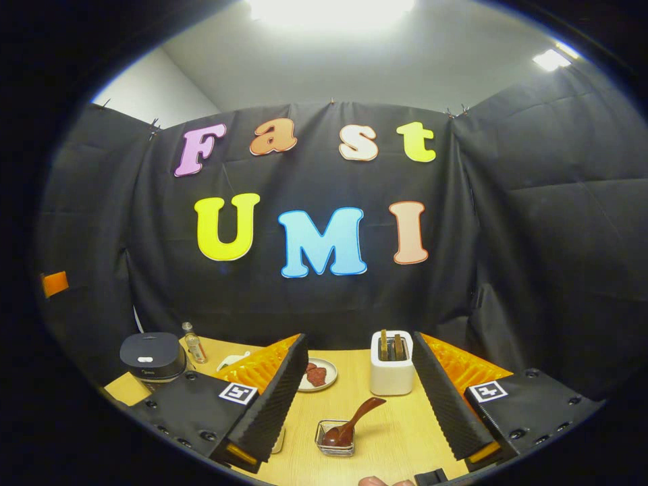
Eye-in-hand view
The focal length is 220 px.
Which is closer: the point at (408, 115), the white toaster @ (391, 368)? the white toaster @ (391, 368)
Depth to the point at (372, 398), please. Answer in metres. 0.308 m
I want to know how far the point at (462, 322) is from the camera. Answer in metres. 0.770 m
